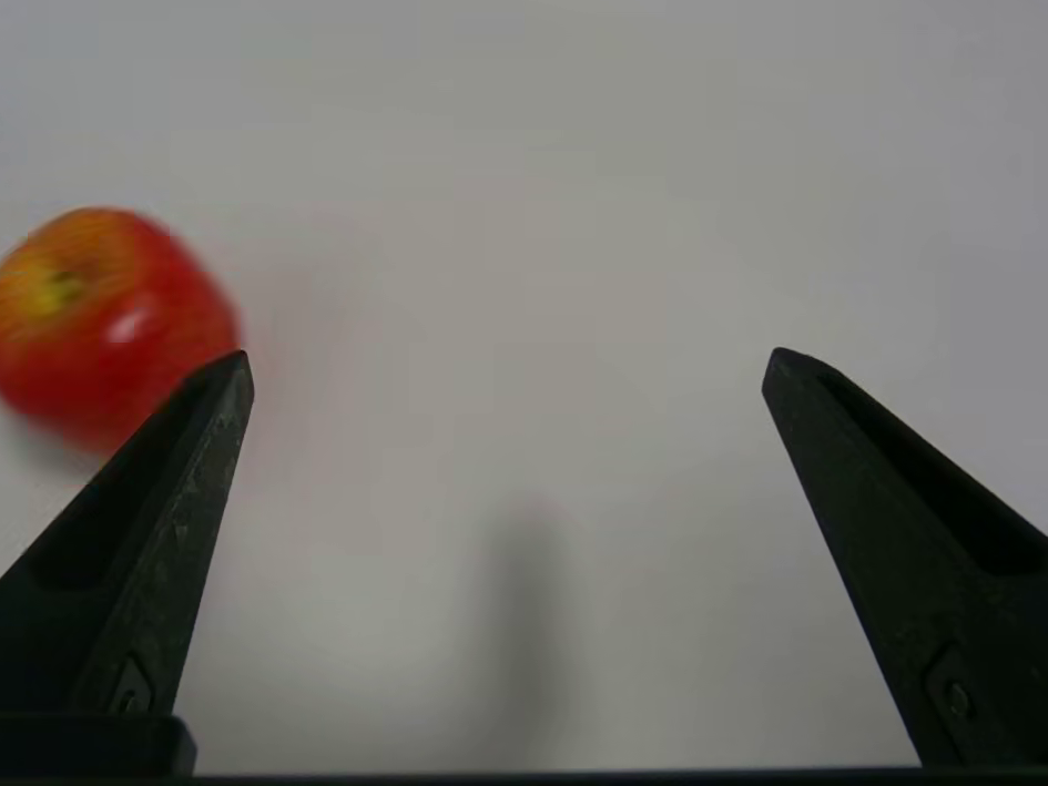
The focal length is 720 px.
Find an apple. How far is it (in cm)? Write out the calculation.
Pixel: (93, 309)
Edge pixels: (2, 399), (187, 247)
Span in the image = √((187 - 2)² + (399 - 247)²) = 239 px
True span ≈ 7.8 cm
Distance from the camera = focal length · true span / span in the image = 720 · 7.8 / 239 = 23.5 cm
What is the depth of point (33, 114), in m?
0.367
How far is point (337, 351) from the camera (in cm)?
28.1
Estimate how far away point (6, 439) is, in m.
0.296
